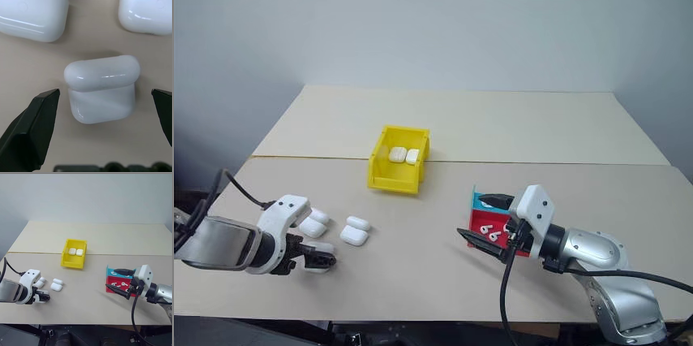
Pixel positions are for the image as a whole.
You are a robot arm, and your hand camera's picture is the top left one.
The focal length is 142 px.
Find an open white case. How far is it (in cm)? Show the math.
Pixel: (101, 91)
Edge pixels: (68, 94), (134, 86)
Span in pixels = sqrt((134 - 68)^2 + (94 - 86)^2) = 66 px
True span ≈ 4.8 cm
Distance from the camera = focal length * true span / span in pixels = 142 * 4.8 / 66 = 10.3 cm
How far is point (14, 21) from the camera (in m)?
0.086
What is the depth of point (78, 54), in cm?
11.1
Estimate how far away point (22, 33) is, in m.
0.091
